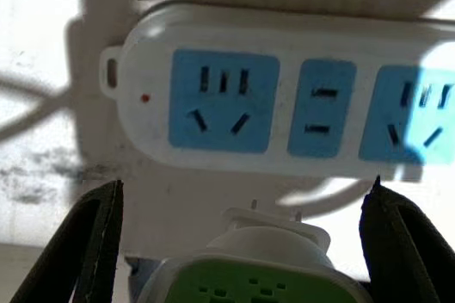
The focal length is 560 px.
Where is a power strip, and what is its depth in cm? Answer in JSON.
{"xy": [271, 92], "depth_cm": 18.7}
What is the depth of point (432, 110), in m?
0.19
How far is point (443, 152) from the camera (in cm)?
19.7
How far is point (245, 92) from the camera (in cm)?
18.7
